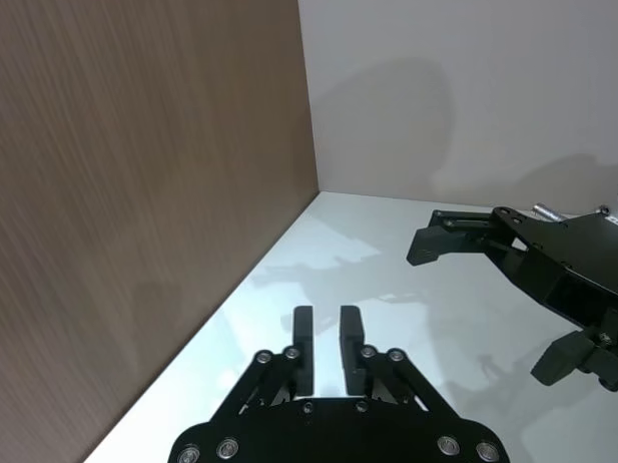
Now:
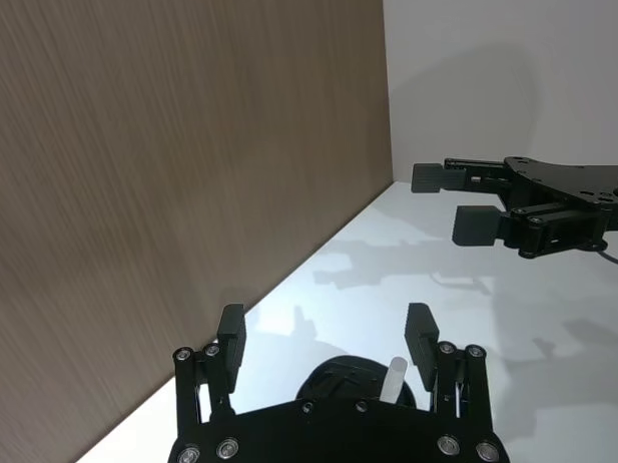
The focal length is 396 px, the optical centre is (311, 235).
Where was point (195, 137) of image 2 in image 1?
[105, 175]
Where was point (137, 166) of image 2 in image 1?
[34, 219]
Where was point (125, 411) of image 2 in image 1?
out of view
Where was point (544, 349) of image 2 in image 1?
[482, 359]
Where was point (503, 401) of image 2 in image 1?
hidden
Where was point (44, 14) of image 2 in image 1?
out of view
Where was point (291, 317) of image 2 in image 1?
[231, 354]
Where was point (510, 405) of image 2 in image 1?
hidden
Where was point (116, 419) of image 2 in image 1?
out of view
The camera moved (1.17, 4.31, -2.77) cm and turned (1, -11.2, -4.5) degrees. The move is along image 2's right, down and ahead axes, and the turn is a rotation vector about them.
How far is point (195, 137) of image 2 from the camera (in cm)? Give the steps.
Match in image 1: (105, 175)
Lens distortion: small
Corrected for the turn = (105, 175) rotated by (-1, 11.2, 4.5) degrees = (200, 174)
Shift in y = 174 - 137 = 37 px
Pixels from centre = 174 - 235 = -61 px
Depth = (focal length × move down - pixels from centre × move ahead) / shift = (396 × 4.31 - (-61) × (-2.77)) / 37 = (1706.76 - 168.97) / 37 = 1537.79 / 37 = 41.6 cm
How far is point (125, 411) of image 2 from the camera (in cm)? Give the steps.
Match in image 1: out of view, so can't triangulate
Depth ≈ 42.1 cm
